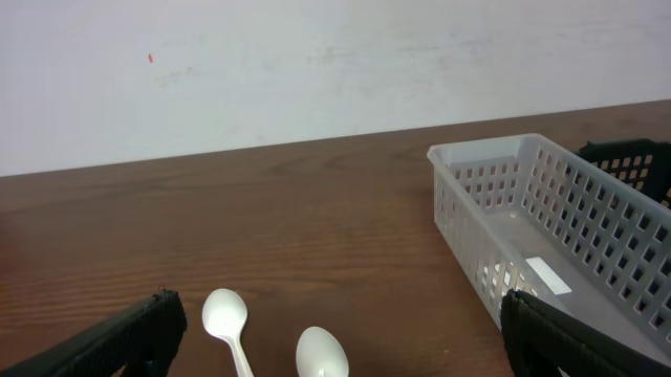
Q: Distance from the end of the fingers to the white basket seen at [529, 204], please. Tell me briefly.
A: Close to 35.5 centimetres.
Q: Distance from the end of the fingers to the white utensil handle seen at [238, 357], please. Tell me briefly.
A: Close to 21.2 centimetres.
Q: Distance from the end of the fingers to the black basket seen at [634, 160], please. Tell me briefly.
A: Close to 40.4 centimetres.
